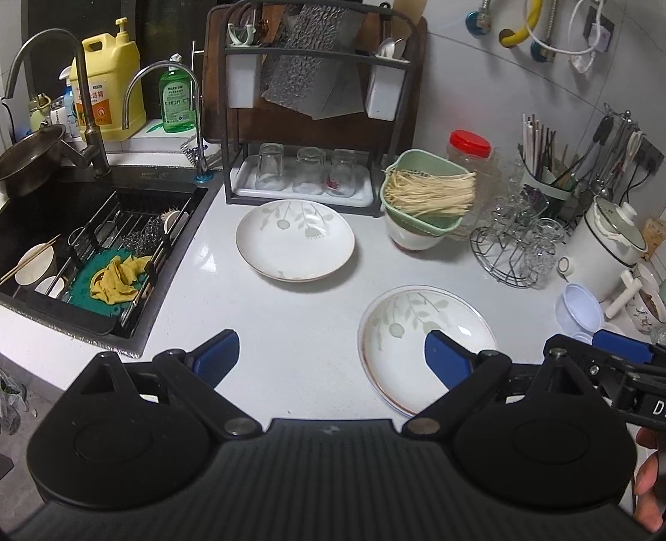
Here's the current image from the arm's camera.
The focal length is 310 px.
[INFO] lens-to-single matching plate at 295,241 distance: 51.9 centimetres
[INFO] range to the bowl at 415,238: 48.3 centimetres
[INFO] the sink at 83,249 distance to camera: 49.6 centimetres
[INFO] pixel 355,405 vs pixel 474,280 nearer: pixel 355,405
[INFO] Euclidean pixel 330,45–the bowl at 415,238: 32.4 centimetres
